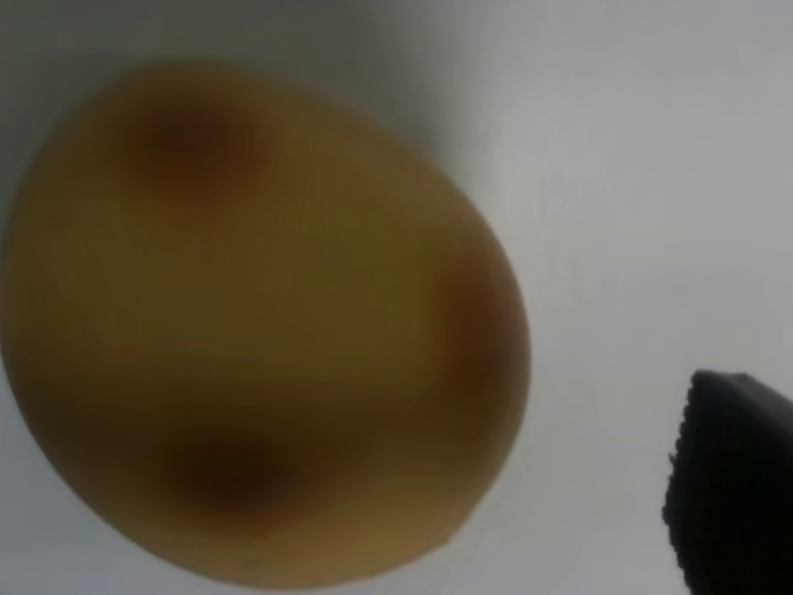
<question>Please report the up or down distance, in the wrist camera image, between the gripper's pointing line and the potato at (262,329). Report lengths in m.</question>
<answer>Up: 0.015 m</answer>
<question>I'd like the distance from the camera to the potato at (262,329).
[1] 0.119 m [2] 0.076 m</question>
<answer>1</answer>
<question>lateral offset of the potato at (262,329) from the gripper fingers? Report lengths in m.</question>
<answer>Left: 0.005 m</answer>
